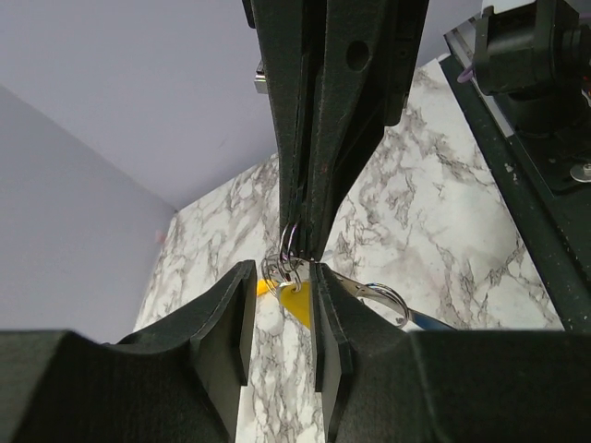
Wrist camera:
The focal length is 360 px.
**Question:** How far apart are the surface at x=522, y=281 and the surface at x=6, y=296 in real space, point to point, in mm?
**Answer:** 740 mm

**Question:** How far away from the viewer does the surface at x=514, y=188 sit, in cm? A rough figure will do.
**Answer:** 40 cm

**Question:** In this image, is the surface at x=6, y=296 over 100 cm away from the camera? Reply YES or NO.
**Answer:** NO

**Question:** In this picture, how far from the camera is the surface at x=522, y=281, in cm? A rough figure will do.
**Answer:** 34 cm

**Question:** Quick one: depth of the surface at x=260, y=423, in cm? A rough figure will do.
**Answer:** 42 cm

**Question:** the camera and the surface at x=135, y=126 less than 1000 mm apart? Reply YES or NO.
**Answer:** YES

